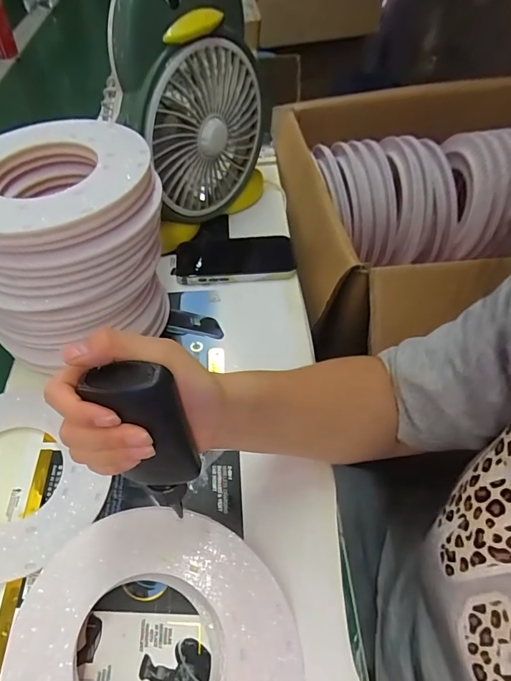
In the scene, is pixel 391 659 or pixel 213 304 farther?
pixel 213 304

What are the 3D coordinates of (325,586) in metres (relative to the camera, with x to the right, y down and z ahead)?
(0.051, 0.195, 0.329)

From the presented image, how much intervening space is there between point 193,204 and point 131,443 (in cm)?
52.5

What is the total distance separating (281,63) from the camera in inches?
59.27

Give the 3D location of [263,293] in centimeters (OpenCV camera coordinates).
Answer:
(0.1, -5.2, 55.7)

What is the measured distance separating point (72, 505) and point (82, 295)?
0.191 meters

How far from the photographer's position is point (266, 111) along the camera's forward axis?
1.602 m

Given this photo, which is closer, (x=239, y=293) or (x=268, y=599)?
(x=268, y=599)

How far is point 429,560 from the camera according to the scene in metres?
0.356

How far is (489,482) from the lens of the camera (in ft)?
1.002

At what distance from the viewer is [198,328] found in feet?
1.679

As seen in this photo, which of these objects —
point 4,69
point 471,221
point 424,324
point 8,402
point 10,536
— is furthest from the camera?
point 4,69

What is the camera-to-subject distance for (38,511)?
332mm

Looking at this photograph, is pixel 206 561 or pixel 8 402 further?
pixel 8 402

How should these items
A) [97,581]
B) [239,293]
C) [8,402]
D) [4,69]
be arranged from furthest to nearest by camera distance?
[4,69]
[239,293]
[8,402]
[97,581]

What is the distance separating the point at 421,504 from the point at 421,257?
17.72 inches

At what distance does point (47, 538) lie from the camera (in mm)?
317

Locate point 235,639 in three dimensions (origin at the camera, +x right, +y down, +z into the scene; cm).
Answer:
(-1.4, 20.2, 26.6)

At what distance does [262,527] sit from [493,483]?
0.572ft

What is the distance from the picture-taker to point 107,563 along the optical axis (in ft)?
0.946

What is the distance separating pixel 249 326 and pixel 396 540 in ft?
0.960

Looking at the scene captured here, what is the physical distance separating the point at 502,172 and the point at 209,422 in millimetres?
751

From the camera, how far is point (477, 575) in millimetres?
295
